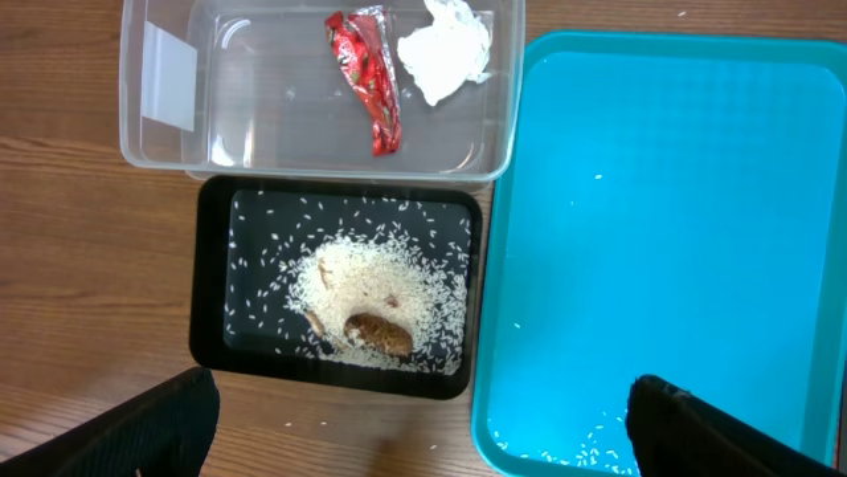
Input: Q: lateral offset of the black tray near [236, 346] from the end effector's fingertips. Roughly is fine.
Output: Left by 8 inches.
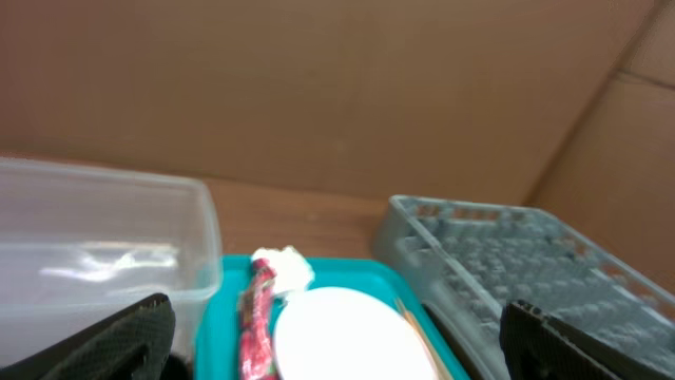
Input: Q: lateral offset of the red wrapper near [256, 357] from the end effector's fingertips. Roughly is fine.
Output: Left by 3 inches.
